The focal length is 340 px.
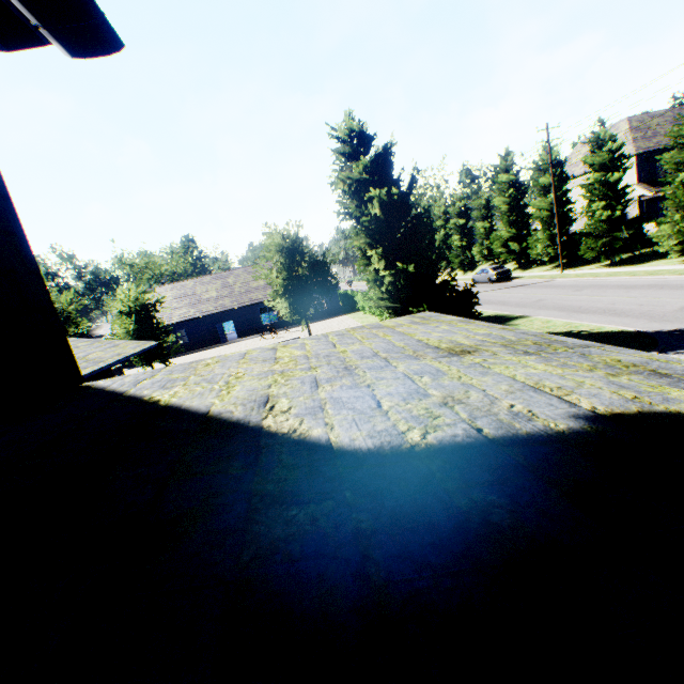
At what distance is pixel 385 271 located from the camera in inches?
554

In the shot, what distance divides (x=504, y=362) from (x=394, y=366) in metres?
1.02

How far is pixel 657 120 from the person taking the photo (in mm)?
33594

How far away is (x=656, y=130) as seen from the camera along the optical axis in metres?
32.1

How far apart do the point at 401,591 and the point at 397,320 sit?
20.8 ft

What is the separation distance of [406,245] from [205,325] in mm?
29152

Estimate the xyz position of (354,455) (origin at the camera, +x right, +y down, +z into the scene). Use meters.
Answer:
(0.06, 0.52, 1.56)

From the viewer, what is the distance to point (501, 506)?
3.87 ft

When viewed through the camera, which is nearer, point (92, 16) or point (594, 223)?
point (92, 16)

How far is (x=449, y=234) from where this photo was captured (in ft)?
170

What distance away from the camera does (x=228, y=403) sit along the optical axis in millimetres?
2326

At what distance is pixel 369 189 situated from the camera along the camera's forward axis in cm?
1343

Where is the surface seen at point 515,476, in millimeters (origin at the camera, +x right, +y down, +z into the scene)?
(687, 531, 1354)

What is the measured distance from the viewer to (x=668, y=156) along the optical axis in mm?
20656

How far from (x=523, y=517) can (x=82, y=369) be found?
411 inches

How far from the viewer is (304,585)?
2.94ft

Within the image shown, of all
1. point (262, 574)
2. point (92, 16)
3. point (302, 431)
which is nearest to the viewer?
point (262, 574)

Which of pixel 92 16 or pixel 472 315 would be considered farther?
pixel 472 315

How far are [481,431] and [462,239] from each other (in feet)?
168

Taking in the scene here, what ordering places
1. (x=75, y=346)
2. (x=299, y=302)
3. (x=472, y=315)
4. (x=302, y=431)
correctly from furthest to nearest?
(x=299, y=302), (x=472, y=315), (x=75, y=346), (x=302, y=431)

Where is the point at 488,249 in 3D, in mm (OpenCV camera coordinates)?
(18235, -11471, 42438)

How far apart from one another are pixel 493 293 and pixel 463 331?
25.4 metres
